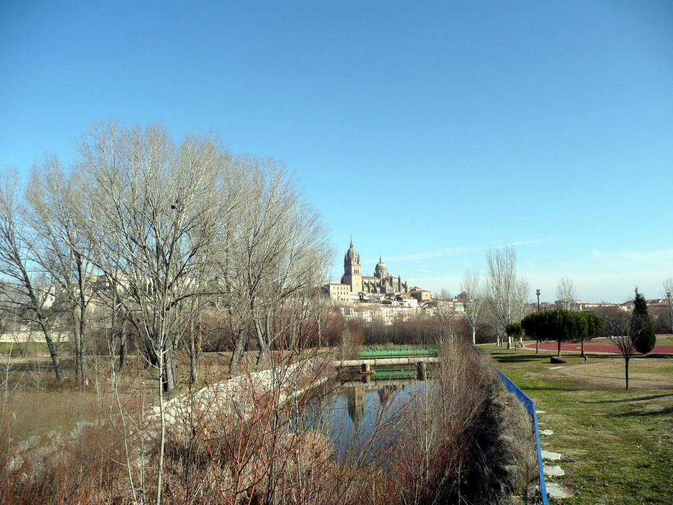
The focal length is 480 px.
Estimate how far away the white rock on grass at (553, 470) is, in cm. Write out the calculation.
Opposite edges: (543, 471), (564, 471)
Physical size ≈ 34.6 cm
Size in pixels = 564 − 543 = 21 px
Distance from the camera = focal length × physical size / size in pixels = 480 × 34.6 / 21 = 790.9 cm
